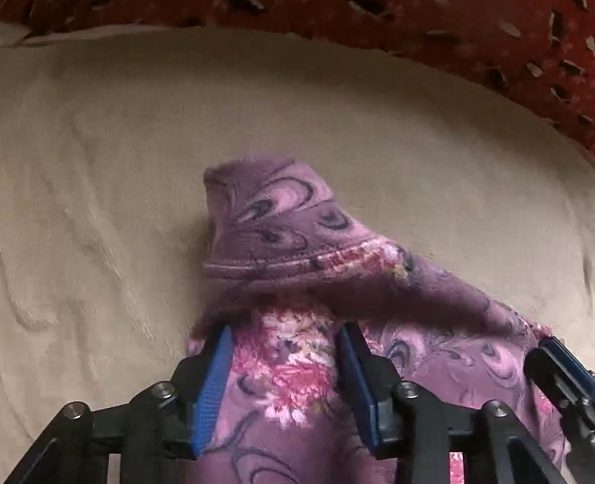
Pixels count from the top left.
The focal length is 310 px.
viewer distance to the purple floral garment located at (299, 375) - 10cm.
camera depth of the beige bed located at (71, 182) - 13cm.
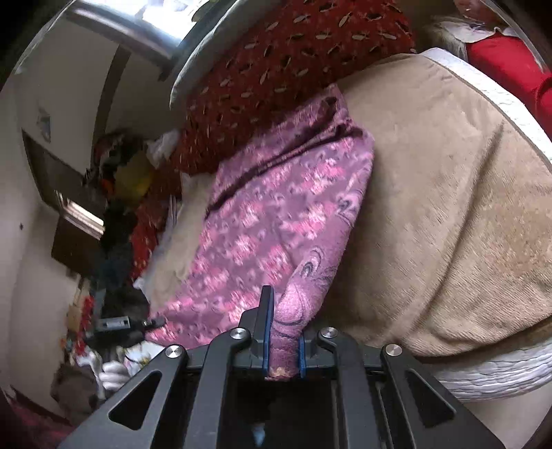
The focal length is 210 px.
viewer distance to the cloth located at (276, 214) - 34cm.
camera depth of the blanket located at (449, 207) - 15cm.
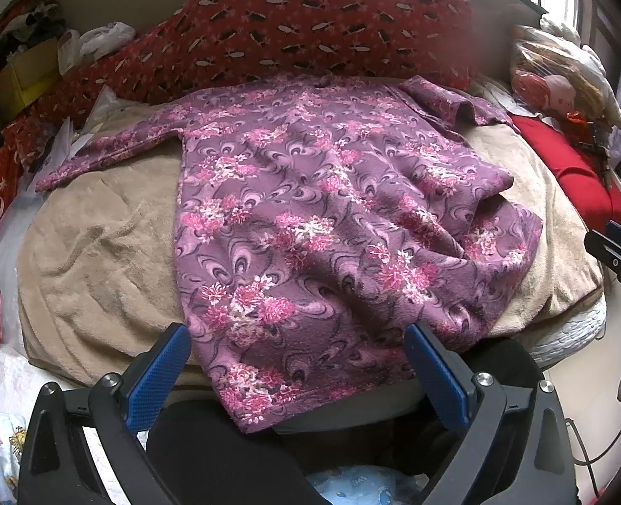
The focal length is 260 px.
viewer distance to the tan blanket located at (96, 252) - 20cm.
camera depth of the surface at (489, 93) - 60cm.
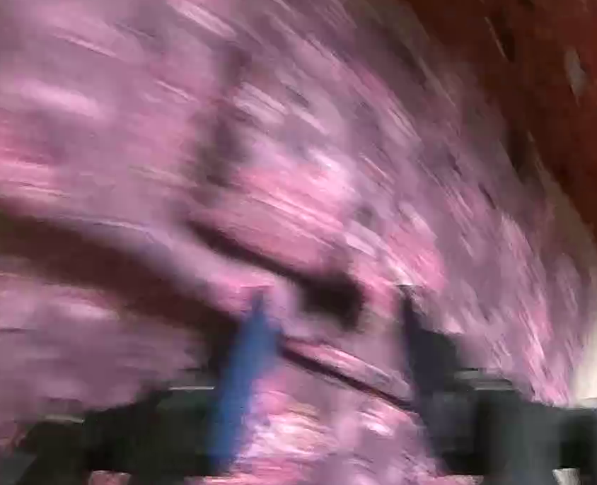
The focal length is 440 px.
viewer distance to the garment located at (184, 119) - 15cm.
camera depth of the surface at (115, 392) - 13cm.
